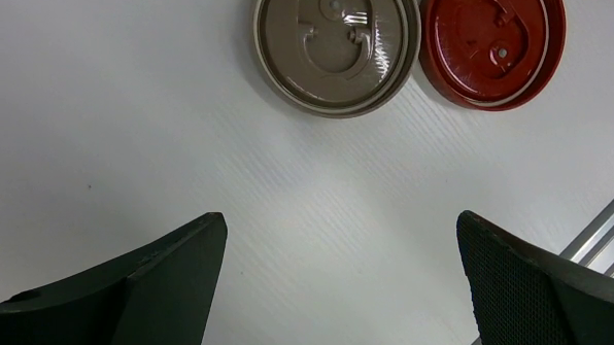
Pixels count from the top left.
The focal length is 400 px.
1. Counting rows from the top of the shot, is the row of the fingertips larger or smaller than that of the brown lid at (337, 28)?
Larger.
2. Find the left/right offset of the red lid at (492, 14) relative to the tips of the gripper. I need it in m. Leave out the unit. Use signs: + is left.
-0.116
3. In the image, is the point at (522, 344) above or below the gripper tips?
Below.
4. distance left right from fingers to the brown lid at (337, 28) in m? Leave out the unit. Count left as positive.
0.001
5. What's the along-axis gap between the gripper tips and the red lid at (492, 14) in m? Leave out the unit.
0.202
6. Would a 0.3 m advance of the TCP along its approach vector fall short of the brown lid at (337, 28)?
No.
